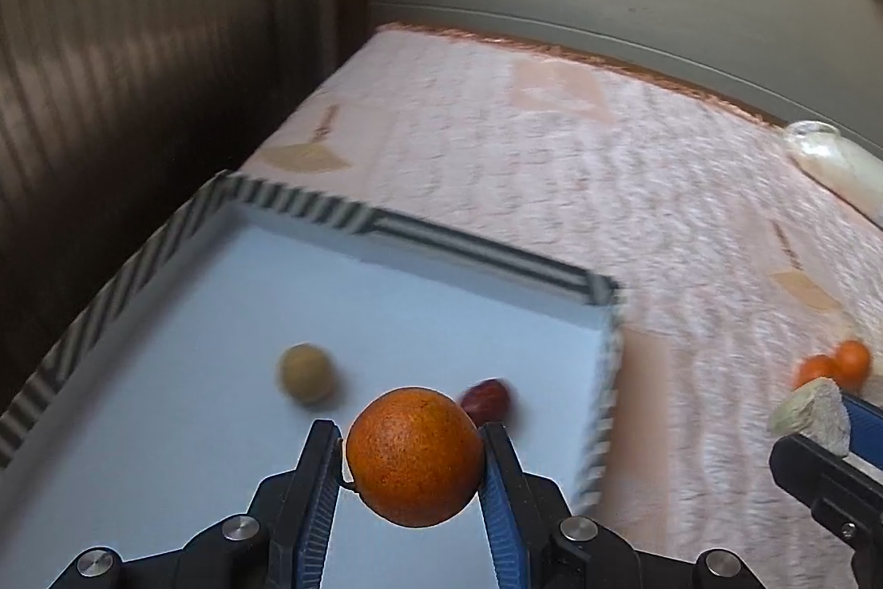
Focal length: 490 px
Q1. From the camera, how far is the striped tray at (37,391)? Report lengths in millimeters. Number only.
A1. 171

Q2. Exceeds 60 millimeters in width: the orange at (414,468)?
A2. no

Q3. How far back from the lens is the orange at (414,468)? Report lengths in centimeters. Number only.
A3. 9.8

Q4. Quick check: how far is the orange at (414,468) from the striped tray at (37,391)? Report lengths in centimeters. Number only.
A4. 17.9

